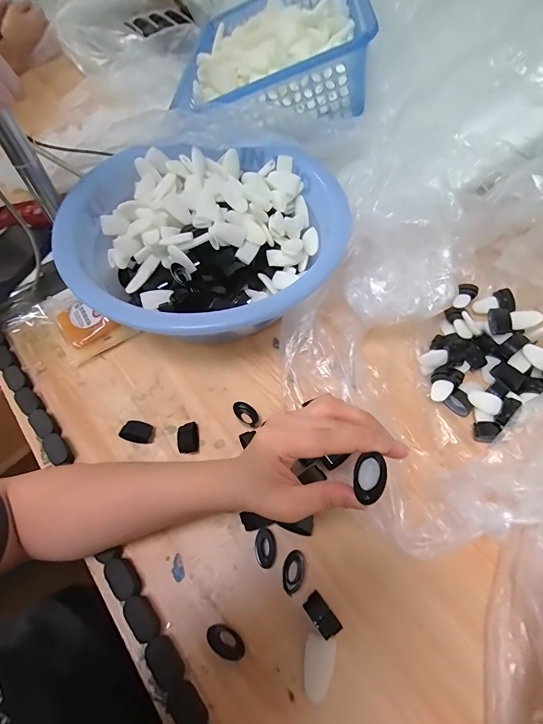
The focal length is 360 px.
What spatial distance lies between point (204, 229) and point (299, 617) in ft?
1.49

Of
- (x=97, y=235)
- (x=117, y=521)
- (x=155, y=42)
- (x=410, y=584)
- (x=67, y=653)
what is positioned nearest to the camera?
(x=117, y=521)

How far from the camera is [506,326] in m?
0.42

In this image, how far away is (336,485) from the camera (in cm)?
24.1

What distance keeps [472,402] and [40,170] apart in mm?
598

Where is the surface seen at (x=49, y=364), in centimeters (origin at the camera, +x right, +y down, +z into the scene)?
(-28.5, 0.3, 46.1)

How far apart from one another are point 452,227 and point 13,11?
1.16m

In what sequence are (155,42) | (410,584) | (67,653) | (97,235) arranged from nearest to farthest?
1. (410,584)
2. (67,653)
3. (97,235)
4. (155,42)

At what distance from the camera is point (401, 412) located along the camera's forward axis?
16.07 inches

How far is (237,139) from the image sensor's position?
0.51 meters

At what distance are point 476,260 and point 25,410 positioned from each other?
605 millimetres

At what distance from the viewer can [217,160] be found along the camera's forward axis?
52.3 centimetres

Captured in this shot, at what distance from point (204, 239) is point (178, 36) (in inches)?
23.73

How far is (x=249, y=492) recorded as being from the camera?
26.2 centimetres

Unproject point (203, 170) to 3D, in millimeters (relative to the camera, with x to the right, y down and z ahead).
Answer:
(-94, -267, 501)

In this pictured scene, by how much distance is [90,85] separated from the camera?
2.448ft

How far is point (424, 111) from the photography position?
495 mm

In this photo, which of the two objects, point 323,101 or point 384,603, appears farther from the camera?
point 323,101

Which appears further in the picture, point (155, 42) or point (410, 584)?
point (155, 42)

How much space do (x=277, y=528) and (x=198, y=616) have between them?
0.334 ft

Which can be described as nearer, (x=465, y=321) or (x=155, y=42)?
(x=465, y=321)

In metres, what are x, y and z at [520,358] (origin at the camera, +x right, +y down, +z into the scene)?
(0.290, -0.005, 0.420)

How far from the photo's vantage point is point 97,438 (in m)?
0.41
